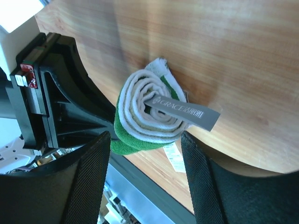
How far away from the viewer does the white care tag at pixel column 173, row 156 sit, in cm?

23.6 cm

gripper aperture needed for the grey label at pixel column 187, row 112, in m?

0.013 m

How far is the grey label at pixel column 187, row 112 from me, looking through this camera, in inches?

4.9 in

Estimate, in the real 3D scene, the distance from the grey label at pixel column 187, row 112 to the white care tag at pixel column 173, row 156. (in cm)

12.6 cm

